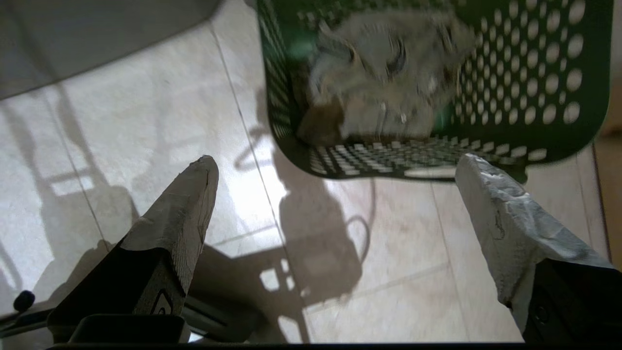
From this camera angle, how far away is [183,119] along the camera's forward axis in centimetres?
60.1

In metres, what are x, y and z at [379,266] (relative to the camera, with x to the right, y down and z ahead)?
(0.146, 0.193, 0.663)

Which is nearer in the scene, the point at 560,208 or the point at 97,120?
the point at 97,120

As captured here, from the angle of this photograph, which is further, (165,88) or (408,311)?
(408,311)

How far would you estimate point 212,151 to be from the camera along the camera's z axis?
24.12 inches

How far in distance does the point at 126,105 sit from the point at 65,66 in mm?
116

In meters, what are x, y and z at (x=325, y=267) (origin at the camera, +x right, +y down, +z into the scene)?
(0.034, 0.190, 0.654)

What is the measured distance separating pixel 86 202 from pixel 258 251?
342 millimetres

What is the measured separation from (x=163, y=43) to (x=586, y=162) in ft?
2.959

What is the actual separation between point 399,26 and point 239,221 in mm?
455

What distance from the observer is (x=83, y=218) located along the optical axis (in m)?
0.609

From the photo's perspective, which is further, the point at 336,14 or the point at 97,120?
the point at 97,120

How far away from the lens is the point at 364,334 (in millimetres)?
670

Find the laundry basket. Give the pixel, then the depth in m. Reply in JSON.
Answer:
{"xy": [535, 73], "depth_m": 0.429}

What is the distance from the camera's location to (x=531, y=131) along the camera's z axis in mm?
431

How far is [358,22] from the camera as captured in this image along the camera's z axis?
50.4 cm

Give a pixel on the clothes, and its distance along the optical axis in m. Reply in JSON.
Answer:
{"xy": [384, 73], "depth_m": 0.531}

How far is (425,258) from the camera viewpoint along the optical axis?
26.34 inches

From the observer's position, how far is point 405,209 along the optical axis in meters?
0.660
